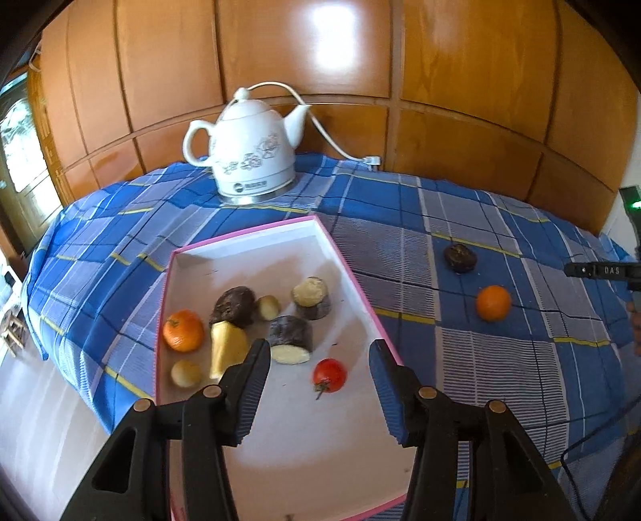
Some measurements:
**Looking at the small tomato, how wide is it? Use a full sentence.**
Edge to edge, the small tomato spans 27 mm.

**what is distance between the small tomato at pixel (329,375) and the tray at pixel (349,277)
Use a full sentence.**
The small tomato and the tray are 95 mm apart.

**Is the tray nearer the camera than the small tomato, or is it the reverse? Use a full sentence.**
Out of the tray and the small tomato, closest to the camera is the small tomato.

